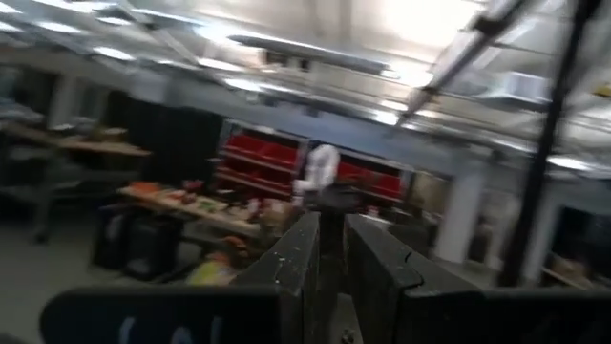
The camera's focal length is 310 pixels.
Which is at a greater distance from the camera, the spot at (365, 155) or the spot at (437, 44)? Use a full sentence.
Of the pair the spot at (365, 155) and the spot at (437, 44), the one farther out is the spot at (365, 155).
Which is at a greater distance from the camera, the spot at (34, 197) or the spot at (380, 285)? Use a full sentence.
Of the pair the spot at (34, 197) and the spot at (380, 285), the one farther out is the spot at (34, 197).
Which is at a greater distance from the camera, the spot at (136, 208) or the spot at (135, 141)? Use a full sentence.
Of the pair the spot at (136, 208) and the spot at (135, 141), the one farther out is the spot at (135, 141).
